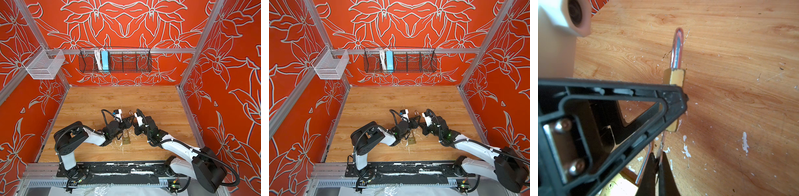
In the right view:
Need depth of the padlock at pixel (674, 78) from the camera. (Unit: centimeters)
7 cm
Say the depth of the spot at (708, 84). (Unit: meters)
0.24 m
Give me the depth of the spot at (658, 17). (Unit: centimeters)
39 cm
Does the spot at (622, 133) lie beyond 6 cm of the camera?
Yes
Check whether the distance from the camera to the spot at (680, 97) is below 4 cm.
No
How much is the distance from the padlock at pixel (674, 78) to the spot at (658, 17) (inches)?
16 in
